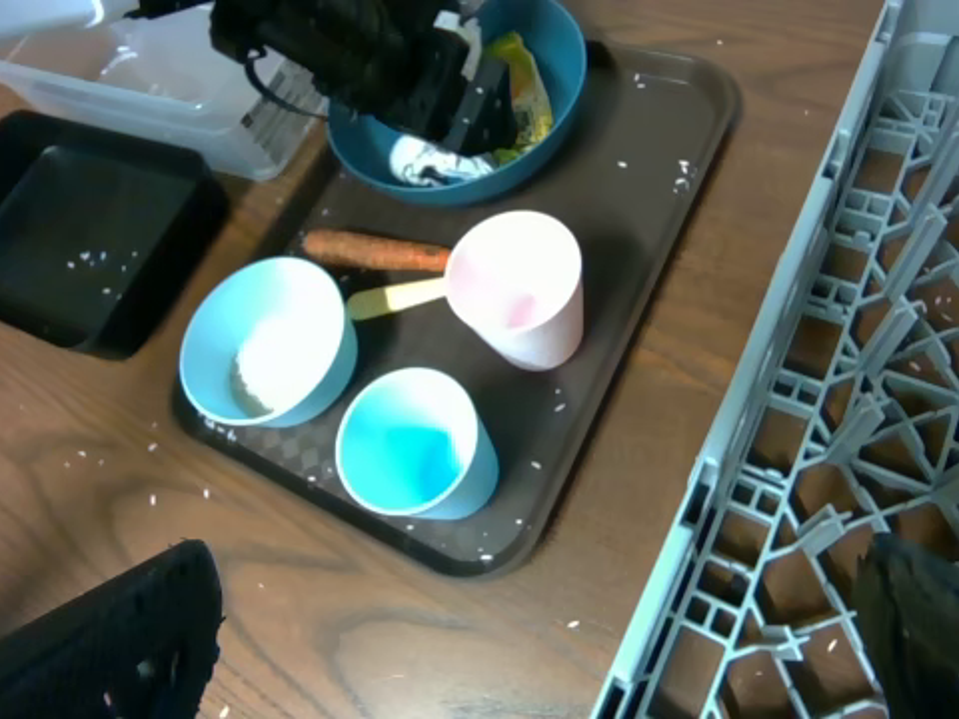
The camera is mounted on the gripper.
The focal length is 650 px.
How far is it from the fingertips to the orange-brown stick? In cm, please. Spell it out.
Forty-one centimetres.
